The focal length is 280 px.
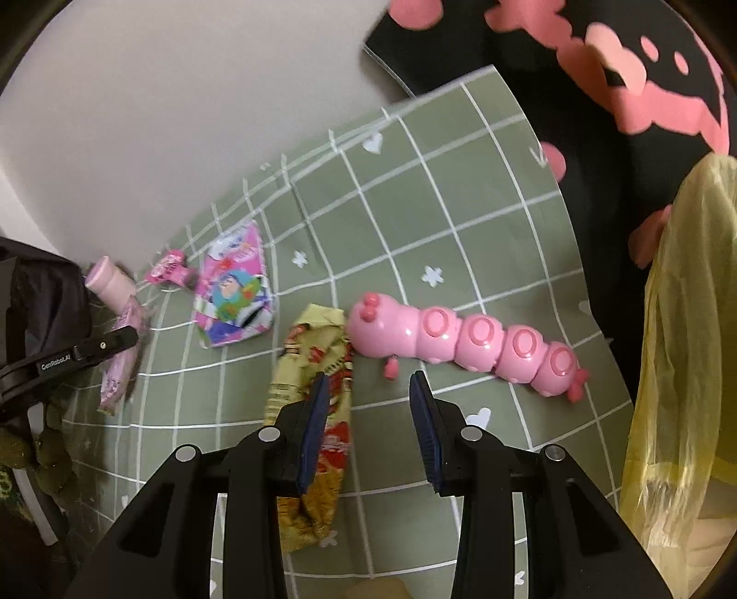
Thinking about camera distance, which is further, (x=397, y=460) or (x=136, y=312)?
(x=136, y=312)

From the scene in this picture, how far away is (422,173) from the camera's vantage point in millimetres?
164

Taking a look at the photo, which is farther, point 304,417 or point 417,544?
point 417,544

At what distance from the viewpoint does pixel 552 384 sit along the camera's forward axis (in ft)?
0.418

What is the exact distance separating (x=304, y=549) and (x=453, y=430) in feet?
0.391

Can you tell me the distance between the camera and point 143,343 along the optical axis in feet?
0.741

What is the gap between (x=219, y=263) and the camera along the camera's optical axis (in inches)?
8.49

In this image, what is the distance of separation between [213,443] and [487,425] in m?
0.176

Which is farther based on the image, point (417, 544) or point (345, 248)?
point (345, 248)

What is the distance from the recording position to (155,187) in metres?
0.228

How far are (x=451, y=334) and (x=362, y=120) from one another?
0.592 ft

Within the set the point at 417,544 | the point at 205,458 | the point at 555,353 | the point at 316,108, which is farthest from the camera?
the point at 316,108

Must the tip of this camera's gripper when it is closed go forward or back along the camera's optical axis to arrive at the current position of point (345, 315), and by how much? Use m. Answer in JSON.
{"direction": "forward", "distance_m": 0.066}

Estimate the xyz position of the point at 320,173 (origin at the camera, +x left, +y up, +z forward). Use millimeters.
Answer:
(36, 102, 194)

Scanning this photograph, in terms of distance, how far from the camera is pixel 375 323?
0.152 m

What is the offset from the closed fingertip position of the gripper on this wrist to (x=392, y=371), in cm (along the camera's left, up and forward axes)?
(-1.2, 0.2, 2.7)

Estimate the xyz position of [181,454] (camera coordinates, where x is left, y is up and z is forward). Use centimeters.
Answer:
(5.4, -4.2, 6.1)

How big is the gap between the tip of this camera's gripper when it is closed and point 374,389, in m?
0.036

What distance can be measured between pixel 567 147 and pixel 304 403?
9.41 inches

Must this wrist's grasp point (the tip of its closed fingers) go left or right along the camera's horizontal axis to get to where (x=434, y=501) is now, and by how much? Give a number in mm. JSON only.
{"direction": "right", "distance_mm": 33}

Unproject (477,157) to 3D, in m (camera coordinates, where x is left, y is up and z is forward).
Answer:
(-0.065, 0.091, 0.145)

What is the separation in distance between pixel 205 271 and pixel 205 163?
0.117m

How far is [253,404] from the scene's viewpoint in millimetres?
171

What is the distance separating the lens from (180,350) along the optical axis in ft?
0.694

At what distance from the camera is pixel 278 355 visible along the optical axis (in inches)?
7.42

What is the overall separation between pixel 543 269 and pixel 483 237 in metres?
0.044

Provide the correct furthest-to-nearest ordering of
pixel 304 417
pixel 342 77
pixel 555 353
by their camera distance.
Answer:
1. pixel 342 77
2. pixel 555 353
3. pixel 304 417
